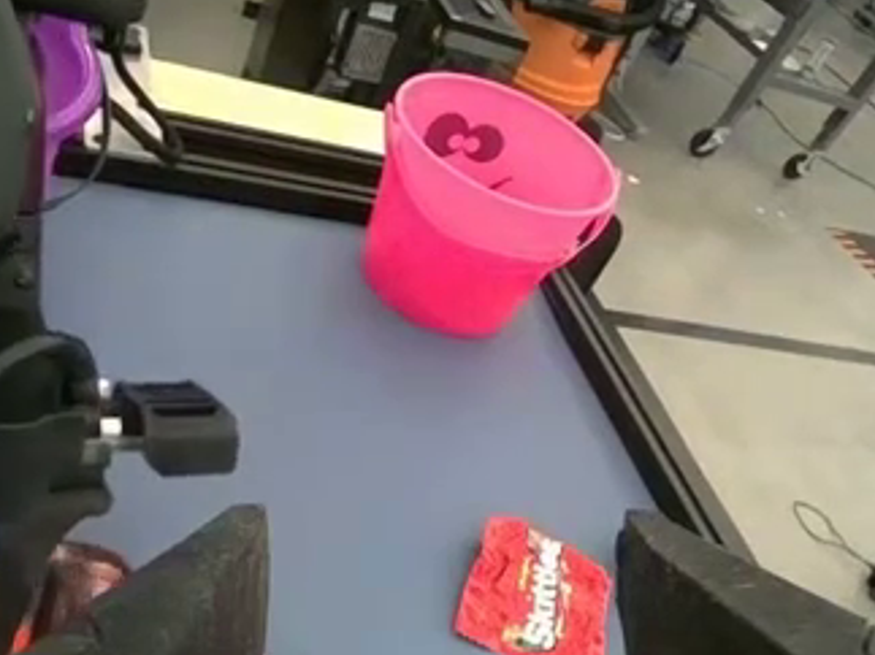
- What is the projected distance from the fingertips to the pink basket at (x=483, y=204) along the approach direction?
A) 0.389 meters B) 0.197 meters
- A)
- How far left or right should I steer the arm to line up with the pink basket at (x=483, y=204)?
A) right 0.052 meters B) left 0.052 meters
- A)
